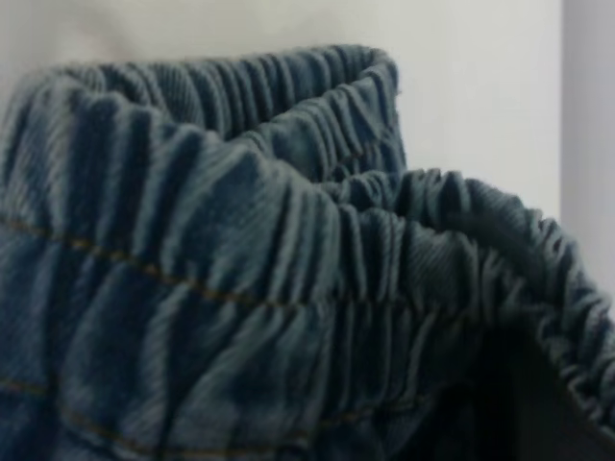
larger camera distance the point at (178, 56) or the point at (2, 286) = The point at (178, 56).
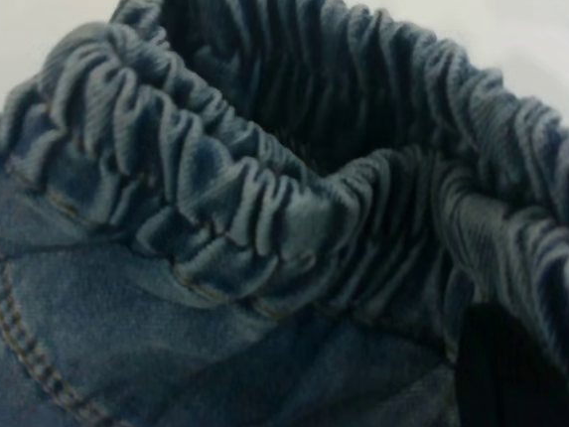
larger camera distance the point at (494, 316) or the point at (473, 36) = The point at (473, 36).
